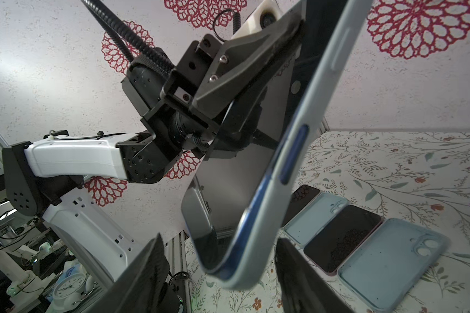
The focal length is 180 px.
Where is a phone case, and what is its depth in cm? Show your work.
Pixel: (393, 258)
Edge pixels: (359, 296), (420, 226)
Size in the image = √((420 - 359)² + (296 - 226)²) = 93 px
Physical size ≈ 15.3 cm
Depth = focal length × physical size / size in the image = 180 × 15.3 / 93 = 29.6 cm
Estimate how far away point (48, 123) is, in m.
0.589
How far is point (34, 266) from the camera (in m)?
0.970
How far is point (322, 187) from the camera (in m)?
0.511
